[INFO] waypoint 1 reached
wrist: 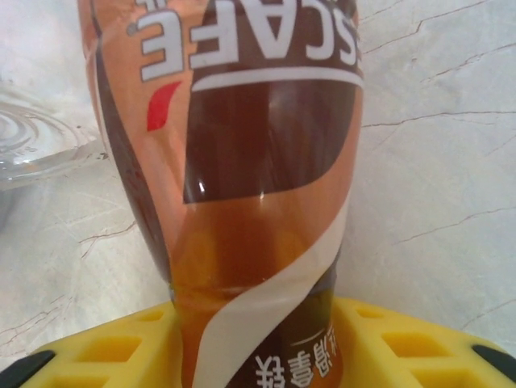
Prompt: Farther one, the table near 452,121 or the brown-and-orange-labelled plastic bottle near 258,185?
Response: table

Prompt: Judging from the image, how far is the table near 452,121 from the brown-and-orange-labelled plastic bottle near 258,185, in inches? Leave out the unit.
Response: 2.8

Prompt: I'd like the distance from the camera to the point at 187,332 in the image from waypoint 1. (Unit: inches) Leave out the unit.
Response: 2.8

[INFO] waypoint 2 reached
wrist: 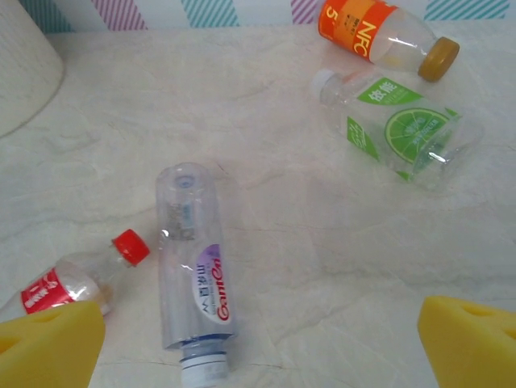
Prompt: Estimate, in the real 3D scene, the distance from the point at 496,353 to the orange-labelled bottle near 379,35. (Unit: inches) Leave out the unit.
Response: 13.6

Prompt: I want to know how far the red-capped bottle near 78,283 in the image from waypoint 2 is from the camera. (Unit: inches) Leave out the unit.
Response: 9.9

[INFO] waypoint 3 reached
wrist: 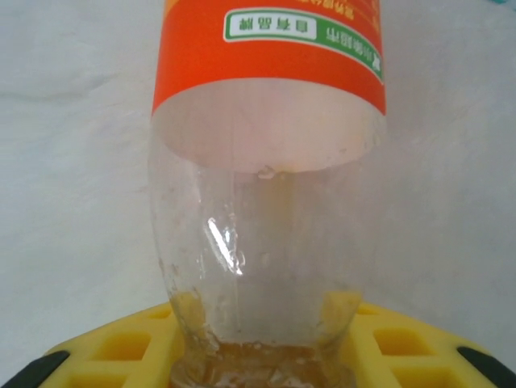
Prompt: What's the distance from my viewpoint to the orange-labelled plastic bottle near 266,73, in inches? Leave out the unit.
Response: 2.8

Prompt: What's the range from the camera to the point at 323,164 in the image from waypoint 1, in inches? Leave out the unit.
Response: 2.4

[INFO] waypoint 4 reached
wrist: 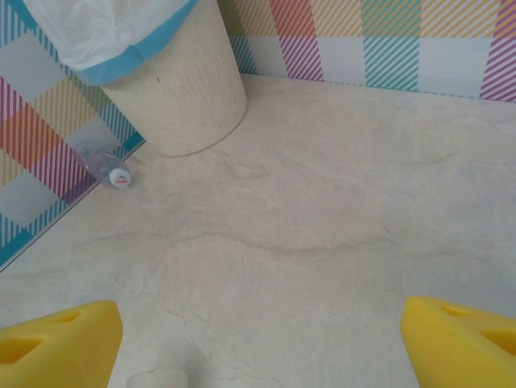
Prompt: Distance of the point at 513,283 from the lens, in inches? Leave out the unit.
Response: 11.3

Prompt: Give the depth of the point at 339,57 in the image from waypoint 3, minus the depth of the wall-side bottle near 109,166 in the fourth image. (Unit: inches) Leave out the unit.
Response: -22.0

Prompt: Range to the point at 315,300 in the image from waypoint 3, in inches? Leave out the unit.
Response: 2.6

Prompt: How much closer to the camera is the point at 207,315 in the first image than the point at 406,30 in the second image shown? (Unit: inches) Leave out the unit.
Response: 10.2

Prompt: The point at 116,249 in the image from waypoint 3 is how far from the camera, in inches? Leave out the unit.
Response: 4.8

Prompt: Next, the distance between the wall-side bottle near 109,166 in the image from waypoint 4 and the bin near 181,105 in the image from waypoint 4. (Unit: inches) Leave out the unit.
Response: 9.4

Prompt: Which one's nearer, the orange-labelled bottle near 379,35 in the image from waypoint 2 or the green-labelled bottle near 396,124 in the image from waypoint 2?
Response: green-labelled bottle

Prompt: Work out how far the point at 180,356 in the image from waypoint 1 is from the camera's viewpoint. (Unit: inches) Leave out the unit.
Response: 3.1

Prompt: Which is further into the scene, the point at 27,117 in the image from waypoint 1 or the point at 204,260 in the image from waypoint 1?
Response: point at 27,117 in the image from waypoint 1

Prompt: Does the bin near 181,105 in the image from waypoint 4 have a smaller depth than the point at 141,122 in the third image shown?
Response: No.

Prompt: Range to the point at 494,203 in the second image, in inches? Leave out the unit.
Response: 10.4

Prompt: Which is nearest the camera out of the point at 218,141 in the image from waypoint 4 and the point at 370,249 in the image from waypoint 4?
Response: point at 370,249 in the image from waypoint 4

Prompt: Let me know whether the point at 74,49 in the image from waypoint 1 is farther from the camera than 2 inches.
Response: Yes.

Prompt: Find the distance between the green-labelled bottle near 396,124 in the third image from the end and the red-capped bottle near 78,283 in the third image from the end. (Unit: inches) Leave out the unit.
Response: 11.3

